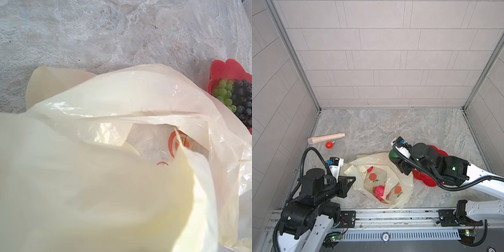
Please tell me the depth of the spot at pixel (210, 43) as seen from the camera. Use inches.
20.7 inches.

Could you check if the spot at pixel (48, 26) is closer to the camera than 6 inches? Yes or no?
No.

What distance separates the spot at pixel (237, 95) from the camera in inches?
17.8 inches.

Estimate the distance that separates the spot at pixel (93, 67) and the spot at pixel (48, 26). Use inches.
3.4 inches.

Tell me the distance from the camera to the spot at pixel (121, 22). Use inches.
16.6 inches.

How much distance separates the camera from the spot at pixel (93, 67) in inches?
14.2 inches.

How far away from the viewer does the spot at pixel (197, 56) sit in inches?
18.9 inches.

